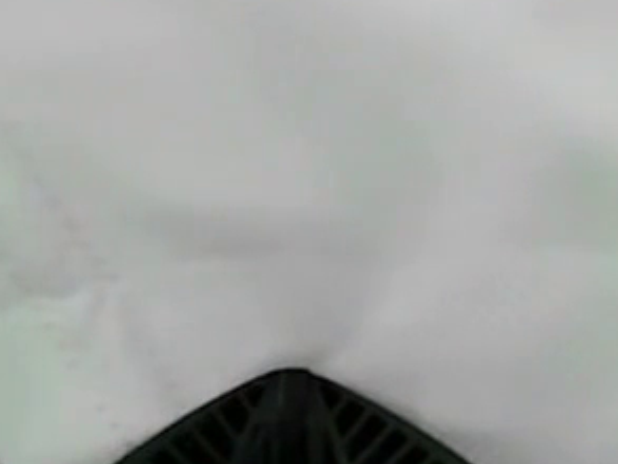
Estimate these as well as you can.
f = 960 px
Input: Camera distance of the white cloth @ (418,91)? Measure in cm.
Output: 12 centimetres
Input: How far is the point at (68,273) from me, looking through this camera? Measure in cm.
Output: 13 centimetres
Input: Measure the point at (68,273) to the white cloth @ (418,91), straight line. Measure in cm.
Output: 5 centimetres
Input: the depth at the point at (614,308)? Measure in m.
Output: 0.14 metres
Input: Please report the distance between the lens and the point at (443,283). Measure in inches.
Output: 5 inches
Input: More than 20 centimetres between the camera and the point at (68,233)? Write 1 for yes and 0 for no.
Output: 0
